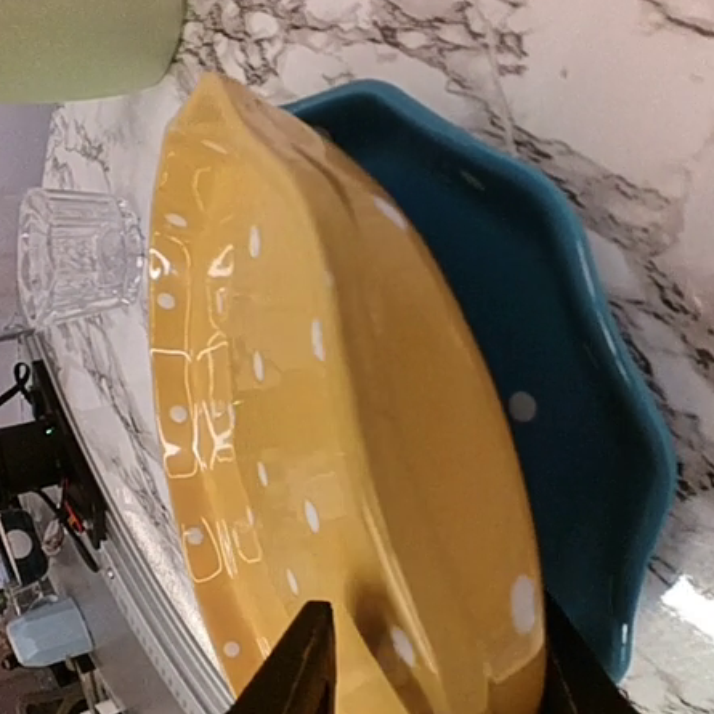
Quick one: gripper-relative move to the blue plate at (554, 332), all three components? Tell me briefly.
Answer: That's 0.028 m right, 0.041 m up and 0.040 m forward.
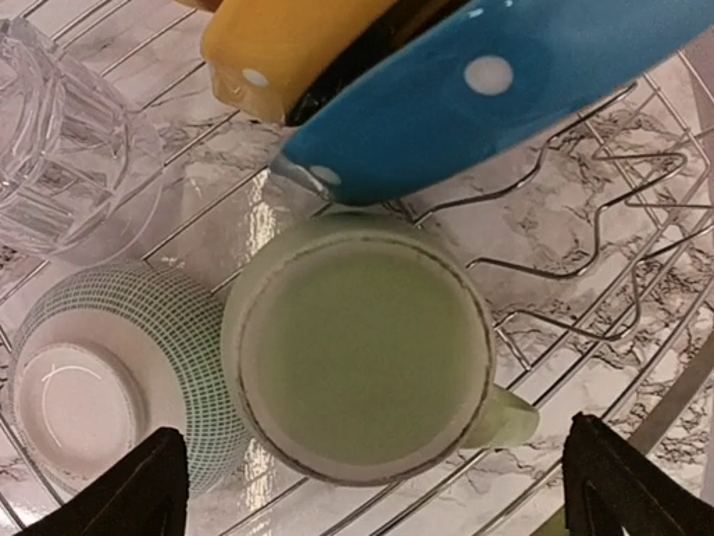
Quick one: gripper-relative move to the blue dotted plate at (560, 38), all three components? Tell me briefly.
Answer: That's 0.027 m right, 0.083 m up and 0.007 m forward.
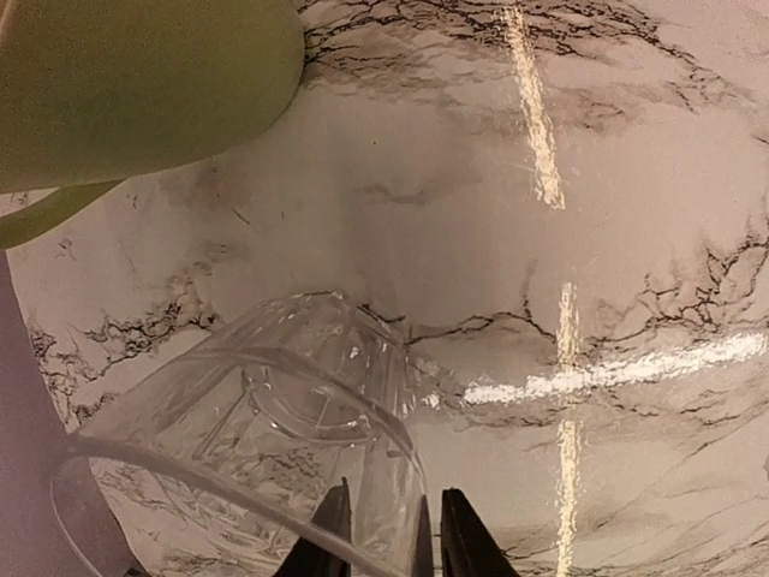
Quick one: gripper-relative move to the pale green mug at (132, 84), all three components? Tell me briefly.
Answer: That's 0.045 m left, 0.098 m up and 0.001 m forward.
